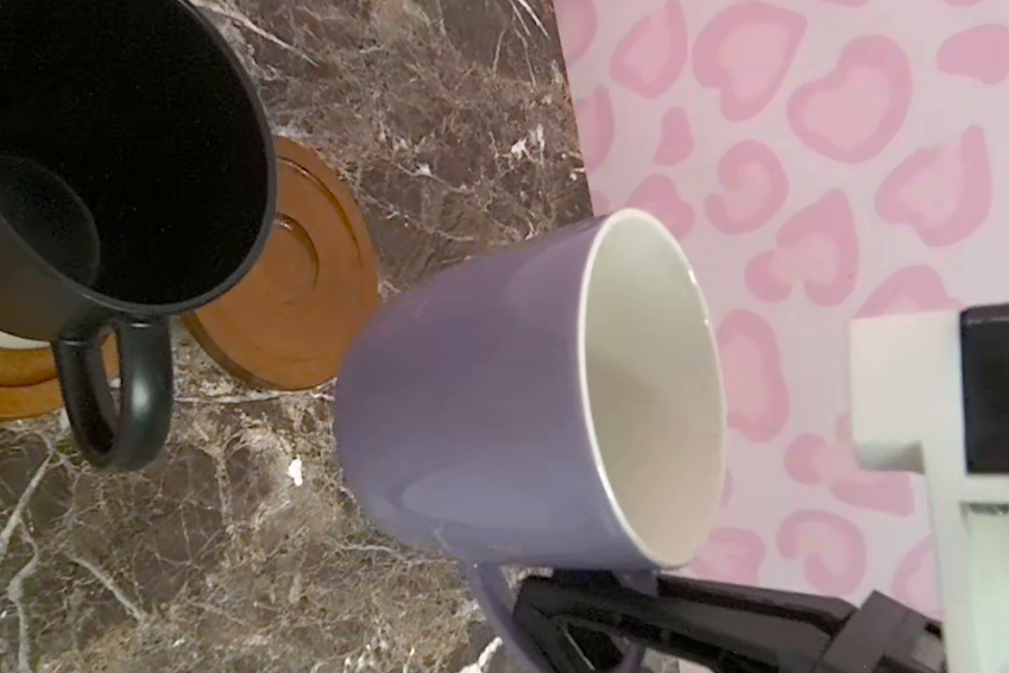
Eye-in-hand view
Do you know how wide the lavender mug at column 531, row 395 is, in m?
0.115m
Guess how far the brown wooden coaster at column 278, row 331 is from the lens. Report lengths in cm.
35.5cm
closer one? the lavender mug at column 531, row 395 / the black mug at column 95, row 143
The lavender mug
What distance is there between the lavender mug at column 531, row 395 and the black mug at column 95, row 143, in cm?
18.0cm
